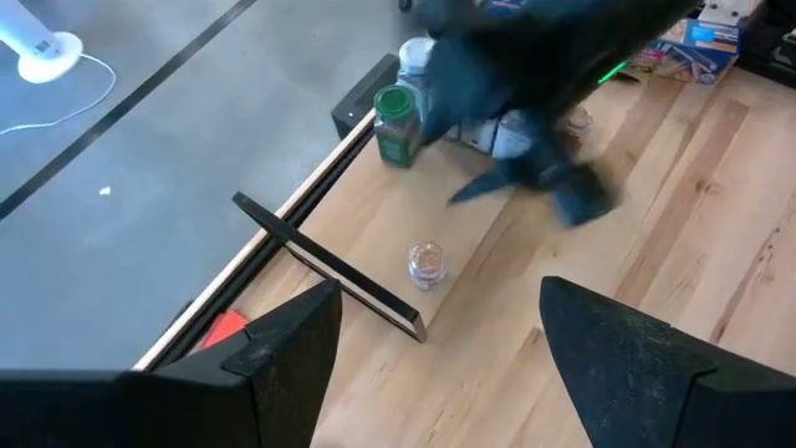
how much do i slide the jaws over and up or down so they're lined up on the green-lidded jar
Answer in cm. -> left 1.7 centimetres; up 0.9 centimetres
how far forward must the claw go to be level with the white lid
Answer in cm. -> 39.8 centimetres
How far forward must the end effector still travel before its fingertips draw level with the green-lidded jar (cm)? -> 35.1 centimetres
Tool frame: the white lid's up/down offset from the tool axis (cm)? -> up 9.0 centimetres
